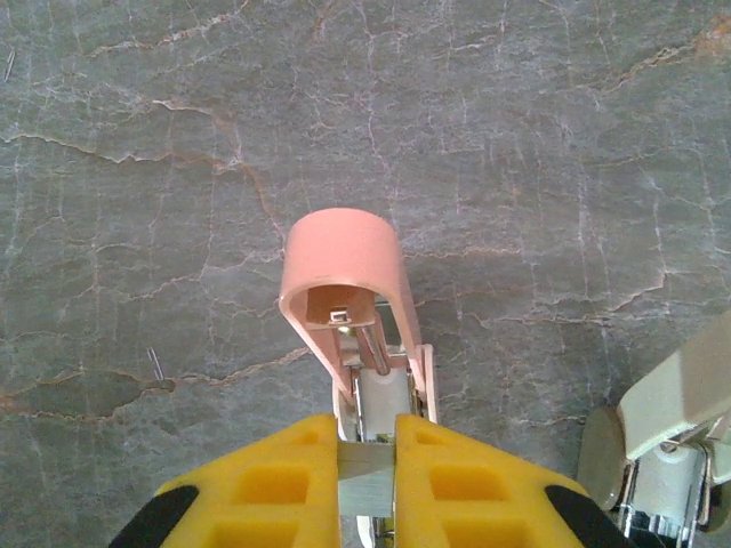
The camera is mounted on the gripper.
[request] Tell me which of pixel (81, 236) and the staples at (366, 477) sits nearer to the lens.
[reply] The staples at (366, 477).
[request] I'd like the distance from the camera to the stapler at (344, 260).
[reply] 0.074 m.
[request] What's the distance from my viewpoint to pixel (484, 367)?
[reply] 0.137 m.
